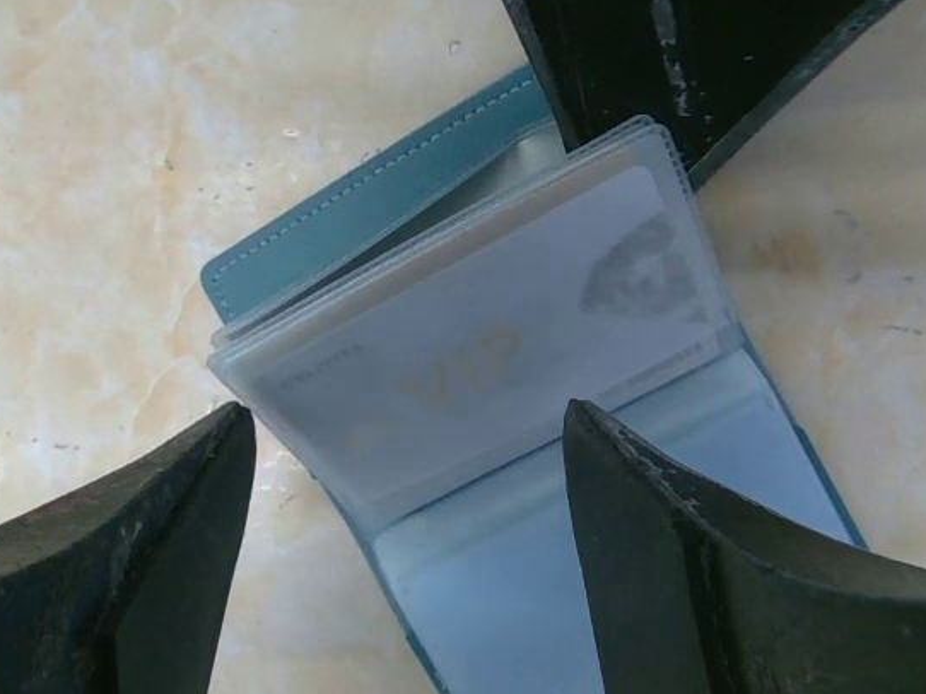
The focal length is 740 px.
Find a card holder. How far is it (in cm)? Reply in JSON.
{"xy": [499, 289], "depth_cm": 14.4}
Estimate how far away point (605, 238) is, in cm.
14.1
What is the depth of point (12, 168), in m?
0.181
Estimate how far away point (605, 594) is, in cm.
11.6
